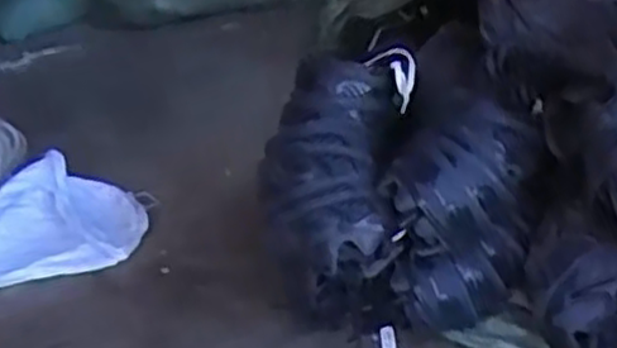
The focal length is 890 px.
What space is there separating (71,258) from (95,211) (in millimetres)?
172

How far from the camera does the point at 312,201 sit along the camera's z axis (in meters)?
1.079

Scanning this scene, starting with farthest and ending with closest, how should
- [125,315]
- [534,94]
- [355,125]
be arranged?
[125,315]
[355,125]
[534,94]

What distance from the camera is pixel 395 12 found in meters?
2.339

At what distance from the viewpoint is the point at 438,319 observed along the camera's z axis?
1.092 meters

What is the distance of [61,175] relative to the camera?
5.822 feet

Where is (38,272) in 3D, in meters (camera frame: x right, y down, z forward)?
(-0.453, 0.166, 1.511)

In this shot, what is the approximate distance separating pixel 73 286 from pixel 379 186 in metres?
0.645

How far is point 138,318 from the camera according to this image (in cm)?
134.4

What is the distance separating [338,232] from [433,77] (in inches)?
11.17

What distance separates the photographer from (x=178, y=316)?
1.333 metres

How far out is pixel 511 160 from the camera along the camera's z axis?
1.088 meters

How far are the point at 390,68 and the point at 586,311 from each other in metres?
0.413

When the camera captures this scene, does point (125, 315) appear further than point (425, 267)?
Yes

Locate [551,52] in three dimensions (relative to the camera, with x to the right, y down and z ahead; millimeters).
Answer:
(287, -143, 1030)

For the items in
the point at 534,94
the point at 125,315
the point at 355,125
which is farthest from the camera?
the point at 125,315

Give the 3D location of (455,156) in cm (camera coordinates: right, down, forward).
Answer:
(17.5, -2.1, 104.3)

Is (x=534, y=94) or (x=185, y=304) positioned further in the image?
(x=185, y=304)

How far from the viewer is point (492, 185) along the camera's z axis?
3.277ft

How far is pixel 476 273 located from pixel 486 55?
0.273m

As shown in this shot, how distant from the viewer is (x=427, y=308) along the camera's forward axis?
3.557 feet

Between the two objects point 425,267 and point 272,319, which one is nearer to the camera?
point 425,267

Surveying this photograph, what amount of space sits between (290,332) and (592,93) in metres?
0.512
